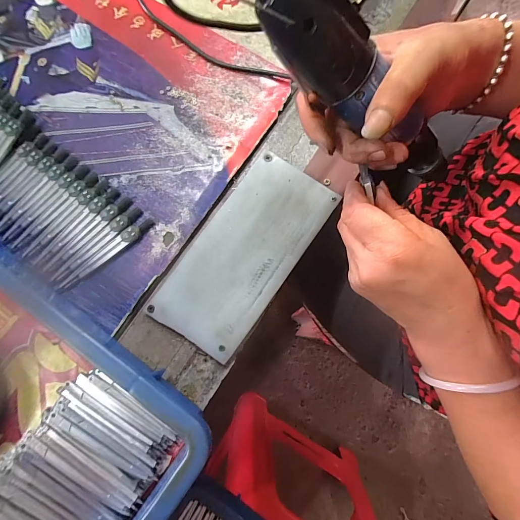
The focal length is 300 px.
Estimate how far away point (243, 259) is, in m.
0.296
